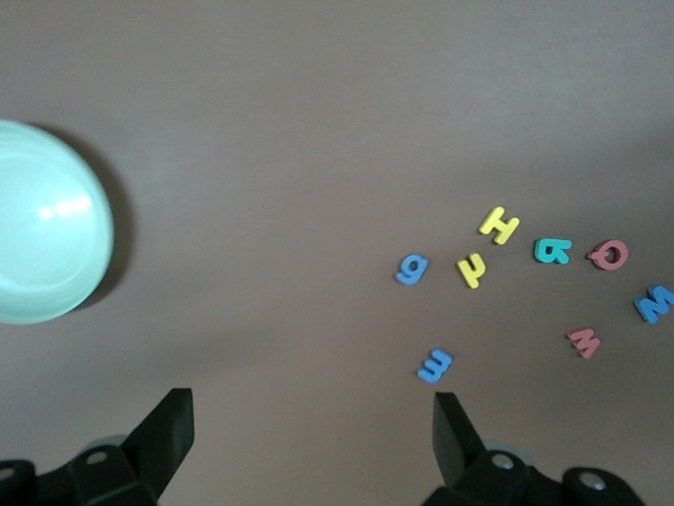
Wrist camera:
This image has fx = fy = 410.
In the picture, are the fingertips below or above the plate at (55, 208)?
Below

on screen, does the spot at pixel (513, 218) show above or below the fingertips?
Above

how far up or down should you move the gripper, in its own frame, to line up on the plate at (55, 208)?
90 mm up

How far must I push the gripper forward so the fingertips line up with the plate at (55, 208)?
Roughly 255 mm

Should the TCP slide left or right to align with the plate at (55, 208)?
Left

